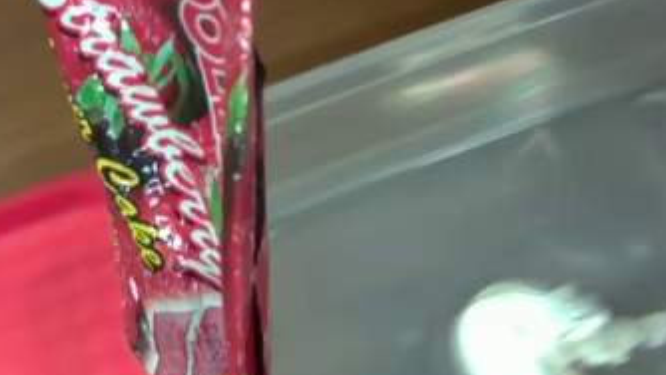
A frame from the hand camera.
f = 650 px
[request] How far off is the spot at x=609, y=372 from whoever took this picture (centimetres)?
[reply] 30.6
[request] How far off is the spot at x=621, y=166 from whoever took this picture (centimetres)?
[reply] 34.9
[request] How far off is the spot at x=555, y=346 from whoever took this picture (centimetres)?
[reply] 28.4
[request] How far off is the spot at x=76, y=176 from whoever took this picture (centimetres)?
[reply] 33.8
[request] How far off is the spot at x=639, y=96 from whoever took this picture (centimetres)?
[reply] 36.2
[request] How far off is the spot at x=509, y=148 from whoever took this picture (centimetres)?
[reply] 35.2
